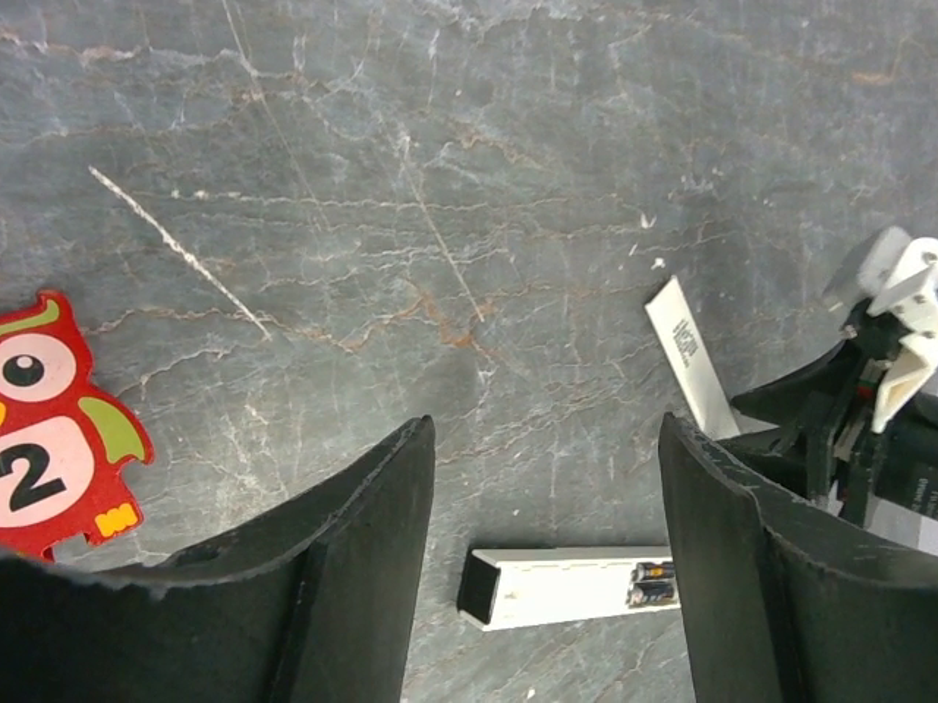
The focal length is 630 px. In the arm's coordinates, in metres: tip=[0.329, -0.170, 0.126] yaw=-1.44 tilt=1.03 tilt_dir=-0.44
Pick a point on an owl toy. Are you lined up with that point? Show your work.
Owl toy: pixel (35, 438)
Where the gripper would land if lowered vertically: (341, 389)
Error right in the picture ≈ -0.090 m
Error up in the picture ≈ -0.004 m
Picture right, in the arm's axes = (cos(yaw), sin(yaw)) = (cos(-1.44), sin(-1.44)) = (0.130, -0.991)
Picture up, in the arm's axes = (-sin(yaw), cos(yaw)) = (0.991, 0.130)
Move = error right × picture right + error up × picture up = -0.090 × (0.130, -0.991) + (-0.004) × (0.991, 0.130) = (-0.016, 0.089) m
Target = tip + move = (0.329, -0.170) + (-0.016, 0.089) = (0.313, -0.081) m
Length of the move = √((-0.016)² + 0.089²) = 0.090 m
Lined up (within 0.02 m)? 0.090 ≥ 0.02, so no
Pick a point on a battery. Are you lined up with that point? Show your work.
Battery: pixel (652, 571)
Where the gripper would land if lowered vertically: (341, 389)
Error right in the picture ≈ 0.160 m
Error up in the picture ≈ -0.110 m
Picture right, in the arm's axes = (cos(yaw), sin(yaw)) = (cos(-1.44), sin(-1.44)) = (0.130, -0.991)
Picture up, in the arm's axes = (-sin(yaw), cos(yaw)) = (0.991, 0.130)
Move = error right × picture right + error up × picture up = 0.160 × (0.130, -0.991) + (-0.110) × (0.991, 0.130) = (-0.088, -0.173) m
Target = tip + move = (0.329, -0.170) + (-0.088, -0.173) = (0.241, -0.343) m
Length of the move = √((-0.088)² + (-0.173)²) = 0.194 m
Lined up (within 0.02 m)? 0.194 ≥ 0.02, so no
